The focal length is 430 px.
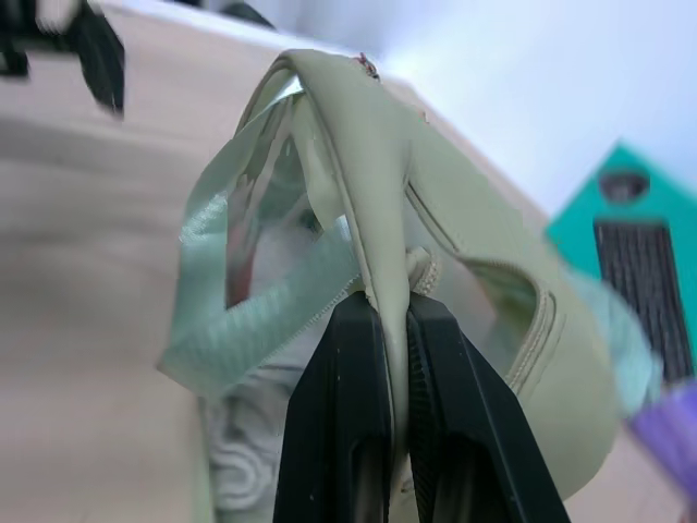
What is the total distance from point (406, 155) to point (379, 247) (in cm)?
3.9

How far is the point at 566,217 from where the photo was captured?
59.1 centimetres

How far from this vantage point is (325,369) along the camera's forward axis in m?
0.070

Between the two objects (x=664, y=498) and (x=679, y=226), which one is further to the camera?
(x=679, y=226)

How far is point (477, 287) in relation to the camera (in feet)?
0.352

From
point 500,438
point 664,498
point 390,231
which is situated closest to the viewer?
point 500,438

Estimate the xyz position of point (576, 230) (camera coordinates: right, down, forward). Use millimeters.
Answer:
(316, -43, 574)

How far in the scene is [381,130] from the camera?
0.116 meters

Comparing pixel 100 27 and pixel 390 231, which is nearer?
pixel 390 231

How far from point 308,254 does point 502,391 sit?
0.063m

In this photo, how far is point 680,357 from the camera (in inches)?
17.54

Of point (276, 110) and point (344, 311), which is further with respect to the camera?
point (276, 110)

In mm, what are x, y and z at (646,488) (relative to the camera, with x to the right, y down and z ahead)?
(244, 181, 340)

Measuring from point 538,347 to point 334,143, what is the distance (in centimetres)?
6.9

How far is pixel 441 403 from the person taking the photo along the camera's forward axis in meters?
0.063

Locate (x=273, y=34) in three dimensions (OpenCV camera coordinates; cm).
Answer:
(-12.9, -43.7, 82.0)

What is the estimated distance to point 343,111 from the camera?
4.55 inches

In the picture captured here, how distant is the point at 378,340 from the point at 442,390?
0.044 ft

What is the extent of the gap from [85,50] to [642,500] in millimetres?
465

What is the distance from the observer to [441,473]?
0.206ft

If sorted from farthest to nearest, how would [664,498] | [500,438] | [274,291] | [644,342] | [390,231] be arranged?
[644,342]
[664,498]
[274,291]
[390,231]
[500,438]

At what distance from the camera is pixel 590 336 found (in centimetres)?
10.6

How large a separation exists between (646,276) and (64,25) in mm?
576
